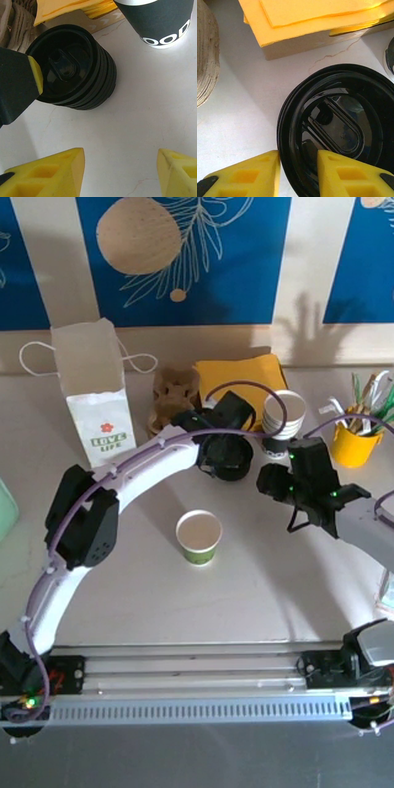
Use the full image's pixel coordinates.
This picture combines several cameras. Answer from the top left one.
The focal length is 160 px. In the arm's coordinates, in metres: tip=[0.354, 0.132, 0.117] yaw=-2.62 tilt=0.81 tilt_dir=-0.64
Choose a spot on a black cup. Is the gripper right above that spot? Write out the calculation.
Black cup: pixel (160, 20)
Going straight down, the gripper lands at: (154, 148)
Error right in the picture ≈ 0.023 m
Error up in the picture ≈ 0.115 m
Picture right, in the arm's axes = (cos(yaw), sin(yaw)) = (cos(-2.62), sin(-2.62)) = (-0.867, -0.498)
Picture up, in the arm's axes = (-sin(yaw), cos(yaw)) = (0.498, -0.867)
Move = error right × picture right + error up × picture up = 0.023 × (-0.867, -0.498) + 0.115 × (0.498, -0.867) = (0.037, -0.111) m
Target = tip + move = (0.354, 0.132) + (0.037, -0.111) = (0.391, 0.021) m
Length of the move = √(0.037² + (-0.111)²) = 0.117 m
Lined up (within 0.02 m)? 0.117 ≥ 0.02, so no
